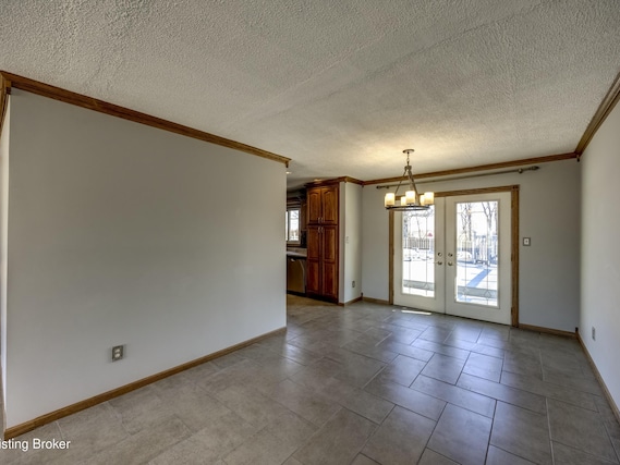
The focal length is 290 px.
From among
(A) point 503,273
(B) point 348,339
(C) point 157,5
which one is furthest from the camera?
(A) point 503,273

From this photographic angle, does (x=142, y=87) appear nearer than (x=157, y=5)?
No

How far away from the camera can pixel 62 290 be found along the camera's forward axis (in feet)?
7.02

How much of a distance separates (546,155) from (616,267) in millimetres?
2224

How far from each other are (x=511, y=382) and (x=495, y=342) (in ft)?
3.64

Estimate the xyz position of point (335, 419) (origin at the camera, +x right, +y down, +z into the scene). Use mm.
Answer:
(177, 1389, 2195)

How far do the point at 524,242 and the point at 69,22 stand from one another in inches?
208

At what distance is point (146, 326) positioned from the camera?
2.61 m

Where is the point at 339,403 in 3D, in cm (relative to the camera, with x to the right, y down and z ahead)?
(23, 139, 240)

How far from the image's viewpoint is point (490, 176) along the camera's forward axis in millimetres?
4594

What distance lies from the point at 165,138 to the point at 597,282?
4.37m

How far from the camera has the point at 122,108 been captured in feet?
7.83

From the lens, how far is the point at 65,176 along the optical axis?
215 cm

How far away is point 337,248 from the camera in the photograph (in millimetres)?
5571

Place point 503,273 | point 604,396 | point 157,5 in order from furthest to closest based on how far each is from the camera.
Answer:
point 503,273 > point 604,396 > point 157,5

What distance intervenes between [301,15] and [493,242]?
4392mm

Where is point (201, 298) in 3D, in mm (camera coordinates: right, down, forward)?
(-1158, 700, 3050)

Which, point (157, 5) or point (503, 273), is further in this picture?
point (503, 273)

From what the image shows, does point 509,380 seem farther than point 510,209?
No

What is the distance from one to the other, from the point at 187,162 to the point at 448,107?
7.94 ft

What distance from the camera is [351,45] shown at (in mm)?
1650

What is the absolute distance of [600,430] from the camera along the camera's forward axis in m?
2.16

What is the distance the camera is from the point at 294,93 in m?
2.19
